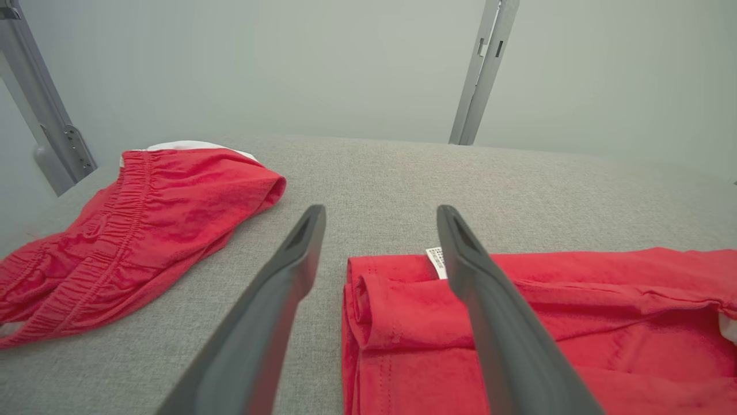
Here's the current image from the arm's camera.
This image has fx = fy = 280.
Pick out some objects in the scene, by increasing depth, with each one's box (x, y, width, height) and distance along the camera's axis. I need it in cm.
1. red folded garment: [343, 248, 394, 167]; 19.3 cm
2. red folded garment: [0, 142, 286, 207]; 20.3 cm

